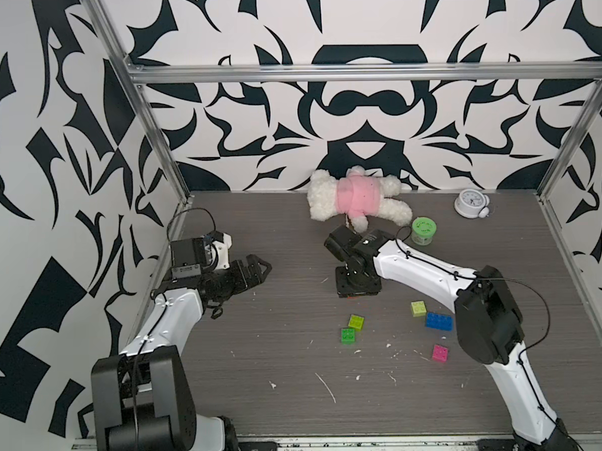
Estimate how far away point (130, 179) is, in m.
1.00
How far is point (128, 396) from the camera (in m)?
0.47
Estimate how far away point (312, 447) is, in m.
0.78
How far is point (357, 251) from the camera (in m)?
0.70
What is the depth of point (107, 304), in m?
0.90
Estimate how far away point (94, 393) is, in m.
0.42
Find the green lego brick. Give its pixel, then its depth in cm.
(348, 334), 90.9 cm
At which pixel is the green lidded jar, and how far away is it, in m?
(424, 229), 1.077 m
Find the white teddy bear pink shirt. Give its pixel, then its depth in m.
(358, 195), 1.099 m
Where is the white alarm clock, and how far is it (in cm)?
(471, 202), 116.3 cm
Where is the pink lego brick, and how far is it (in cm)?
(441, 353), 88.0 cm
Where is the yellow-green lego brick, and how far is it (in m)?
(418, 308), 0.956 m
